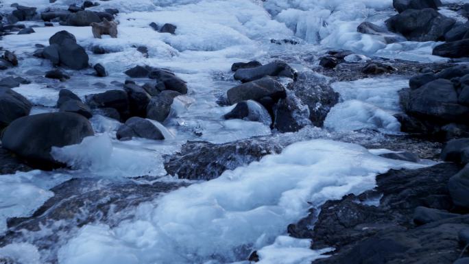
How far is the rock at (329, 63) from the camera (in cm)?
886.7
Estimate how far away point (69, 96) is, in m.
6.410
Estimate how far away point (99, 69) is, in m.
8.281
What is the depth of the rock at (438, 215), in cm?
299.4
